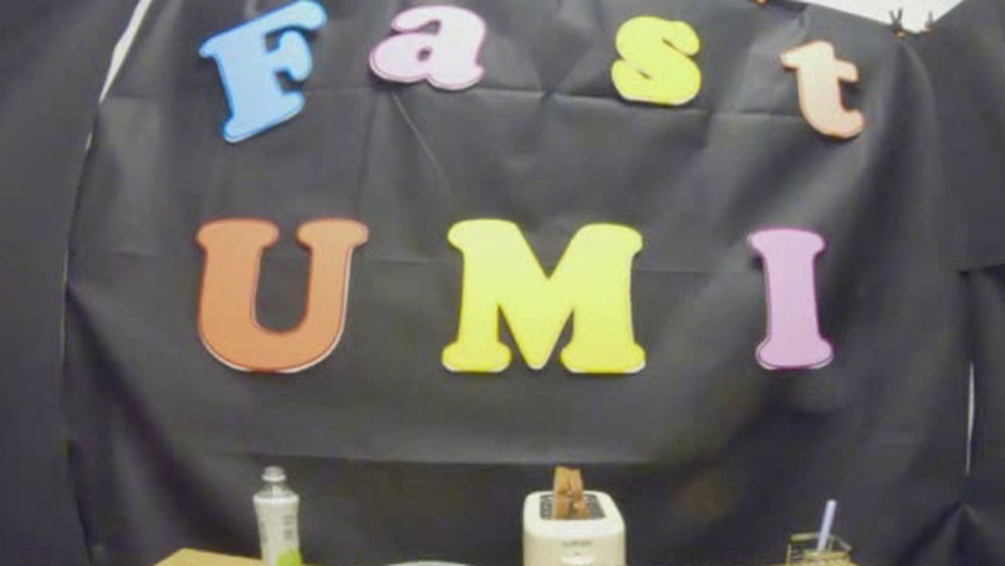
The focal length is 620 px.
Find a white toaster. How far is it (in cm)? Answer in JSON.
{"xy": [558, 536], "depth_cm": 67.6}
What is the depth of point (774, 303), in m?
1.069
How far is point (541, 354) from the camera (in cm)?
100.3
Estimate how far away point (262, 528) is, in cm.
68.3
